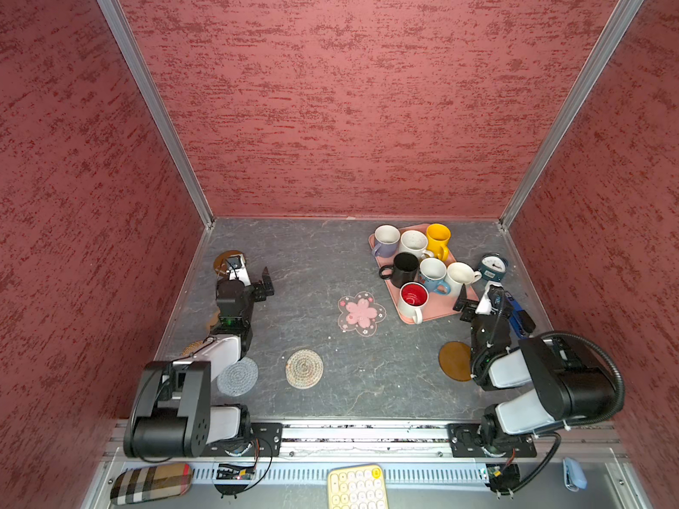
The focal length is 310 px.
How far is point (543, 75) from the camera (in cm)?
84.7
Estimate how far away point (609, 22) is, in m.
0.753
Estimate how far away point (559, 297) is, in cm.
97.6
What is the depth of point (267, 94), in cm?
88.4
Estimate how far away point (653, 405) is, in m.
0.680
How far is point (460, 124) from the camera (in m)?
0.952
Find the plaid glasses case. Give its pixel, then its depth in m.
(141, 482), 0.680 m
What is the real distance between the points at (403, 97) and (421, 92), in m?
0.050
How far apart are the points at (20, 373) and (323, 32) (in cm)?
93.1
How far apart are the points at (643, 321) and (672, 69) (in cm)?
53.4
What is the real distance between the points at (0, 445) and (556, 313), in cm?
133.7
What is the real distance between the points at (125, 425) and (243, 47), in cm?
101.3
